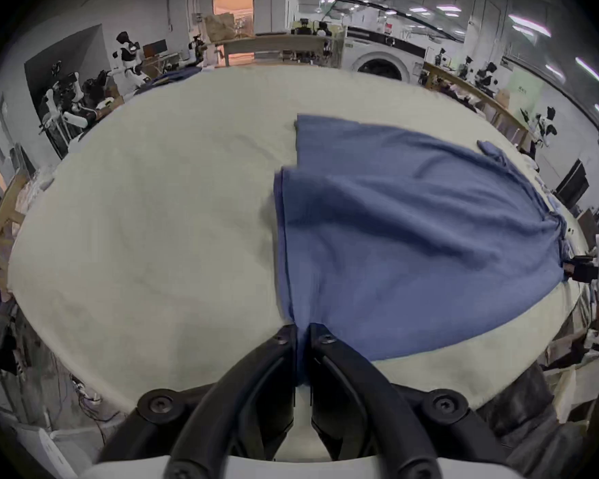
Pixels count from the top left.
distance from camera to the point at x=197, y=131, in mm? I'd say 238 mm.
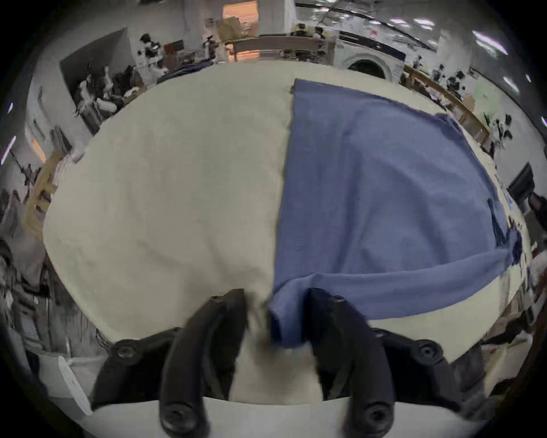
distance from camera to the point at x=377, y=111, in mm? I'd say 236 mm.
